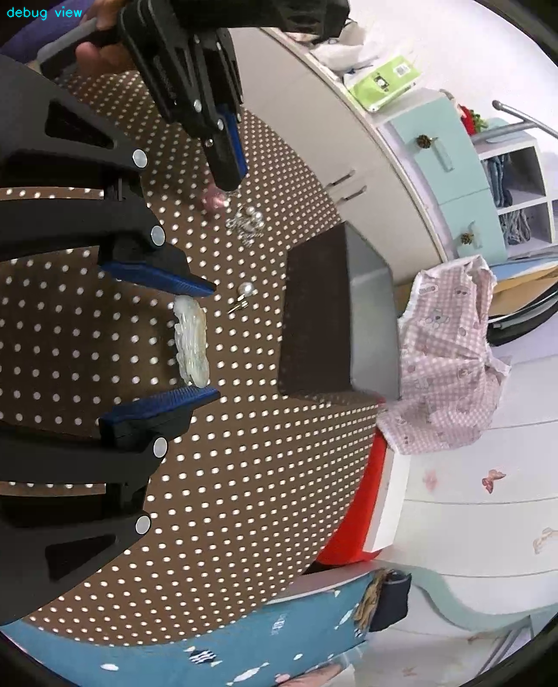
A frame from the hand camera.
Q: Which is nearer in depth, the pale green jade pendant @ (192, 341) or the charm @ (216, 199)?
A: pale green jade pendant
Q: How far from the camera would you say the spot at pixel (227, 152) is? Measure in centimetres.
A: 13
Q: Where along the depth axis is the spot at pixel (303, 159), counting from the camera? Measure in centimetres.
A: 71
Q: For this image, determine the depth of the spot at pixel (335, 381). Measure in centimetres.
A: 17
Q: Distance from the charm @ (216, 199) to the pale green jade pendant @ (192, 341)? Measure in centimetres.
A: 14
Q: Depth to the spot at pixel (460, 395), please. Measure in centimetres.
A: 74
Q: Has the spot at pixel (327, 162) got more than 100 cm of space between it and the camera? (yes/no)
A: no
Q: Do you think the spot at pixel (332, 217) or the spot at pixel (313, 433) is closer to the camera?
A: spot at pixel (313, 433)
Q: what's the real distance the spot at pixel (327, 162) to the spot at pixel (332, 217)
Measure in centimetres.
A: 54
